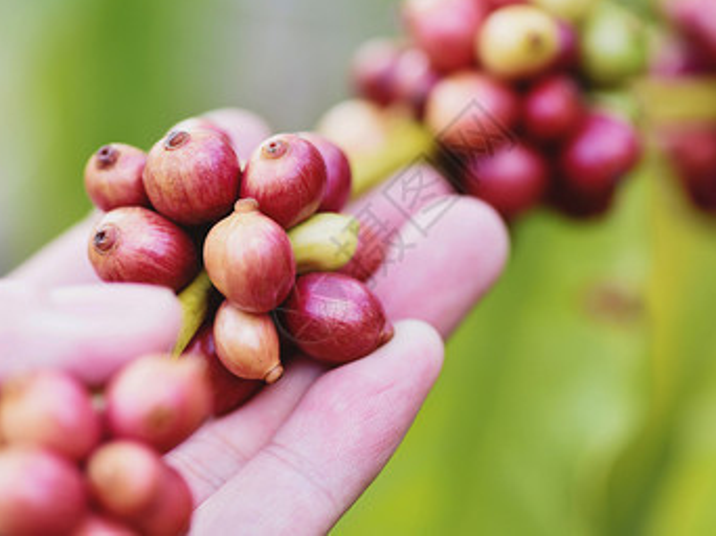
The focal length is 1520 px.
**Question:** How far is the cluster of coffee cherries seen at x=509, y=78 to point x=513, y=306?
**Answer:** ~5.1 cm

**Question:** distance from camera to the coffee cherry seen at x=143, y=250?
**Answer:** ~19.5 cm

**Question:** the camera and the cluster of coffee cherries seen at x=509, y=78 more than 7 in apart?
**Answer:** Yes

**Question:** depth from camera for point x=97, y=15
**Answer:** ~33.4 cm

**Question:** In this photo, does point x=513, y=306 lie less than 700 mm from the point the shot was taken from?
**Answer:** Yes

